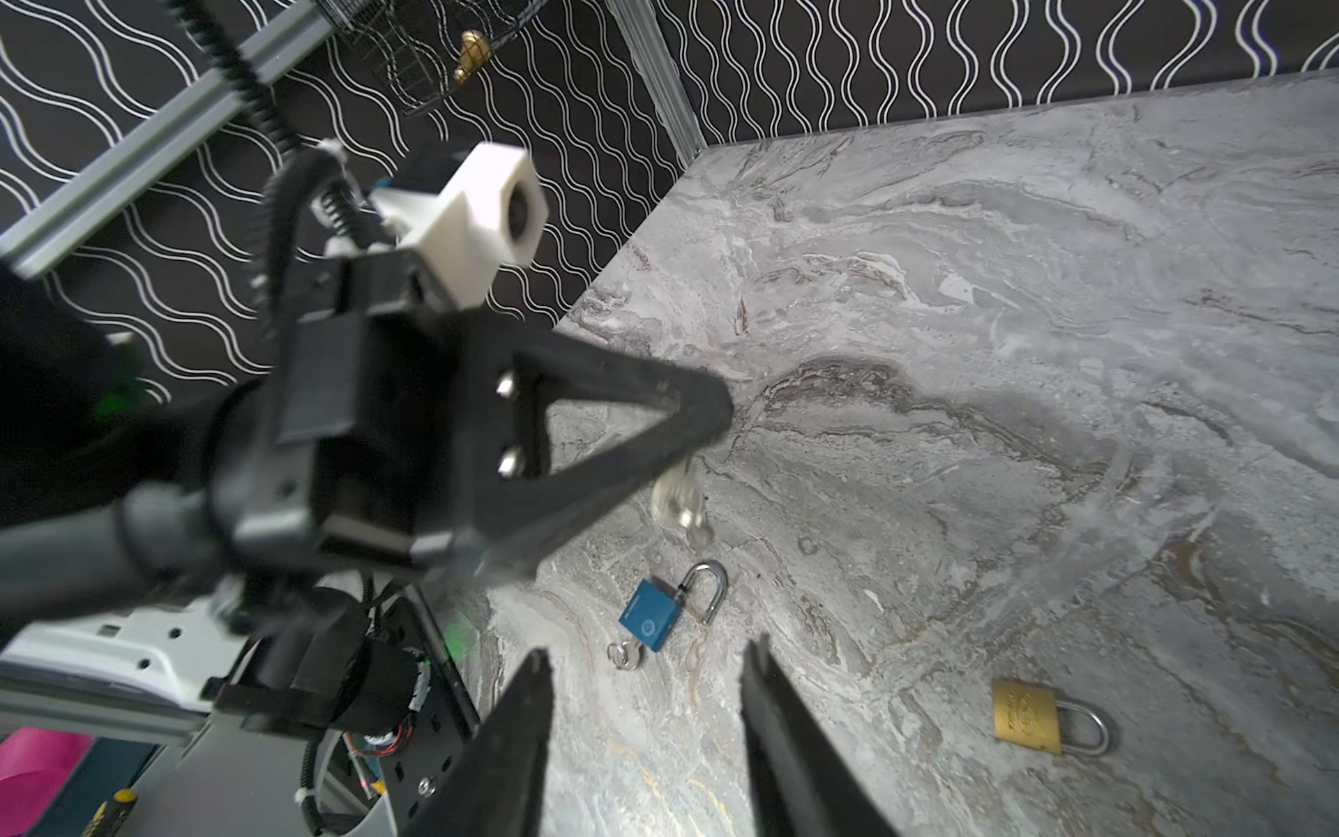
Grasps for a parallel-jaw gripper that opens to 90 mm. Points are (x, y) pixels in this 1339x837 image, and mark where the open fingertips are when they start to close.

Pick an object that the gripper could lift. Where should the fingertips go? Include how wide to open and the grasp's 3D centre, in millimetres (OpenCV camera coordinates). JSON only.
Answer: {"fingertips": [[637, 572], [694, 637]], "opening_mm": 70, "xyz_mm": [13, 136, 348]}

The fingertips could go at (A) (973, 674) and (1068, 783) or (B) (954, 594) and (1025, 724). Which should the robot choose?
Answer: A

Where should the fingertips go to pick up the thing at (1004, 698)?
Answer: [[966, 704], [1091, 734]]

